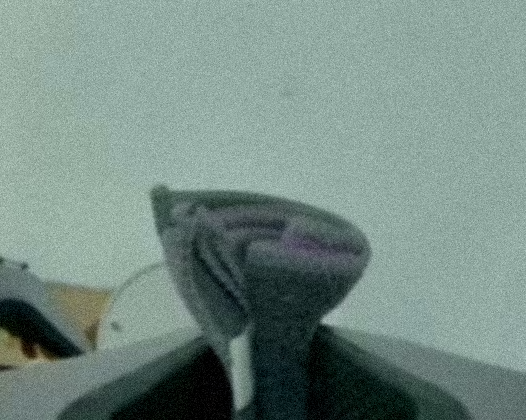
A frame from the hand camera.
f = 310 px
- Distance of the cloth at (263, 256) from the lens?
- about 90 millimetres
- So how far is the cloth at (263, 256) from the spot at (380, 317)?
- about 558 millimetres
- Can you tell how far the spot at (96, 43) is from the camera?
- about 563 millimetres
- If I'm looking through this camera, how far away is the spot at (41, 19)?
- about 580 millimetres
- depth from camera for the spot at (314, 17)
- about 475 millimetres
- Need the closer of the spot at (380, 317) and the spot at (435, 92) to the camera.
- the spot at (435, 92)
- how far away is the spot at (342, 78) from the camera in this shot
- about 489 millimetres
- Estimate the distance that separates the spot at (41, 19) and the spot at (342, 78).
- about 739 millimetres
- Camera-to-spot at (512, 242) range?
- about 483 millimetres
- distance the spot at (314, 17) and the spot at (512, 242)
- about 563 millimetres
